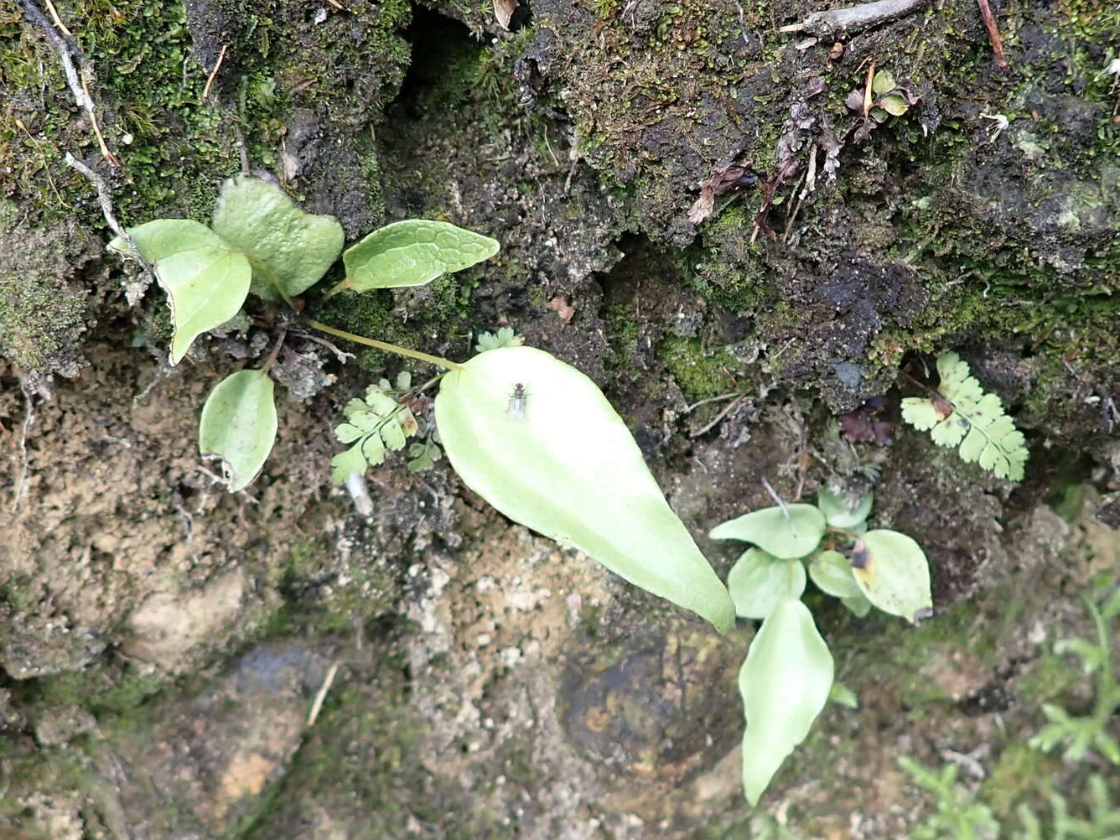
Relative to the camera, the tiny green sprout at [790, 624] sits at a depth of 17.6 centimeters.
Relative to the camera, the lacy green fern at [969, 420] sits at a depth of 16.5 centimeters.
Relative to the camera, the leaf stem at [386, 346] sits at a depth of 16.4 centimeters.
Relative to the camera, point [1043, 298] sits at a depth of 16.3 centimeters.
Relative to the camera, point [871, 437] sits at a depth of 17.5 centimeters.
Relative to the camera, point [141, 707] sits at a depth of 19.6 centimeters.
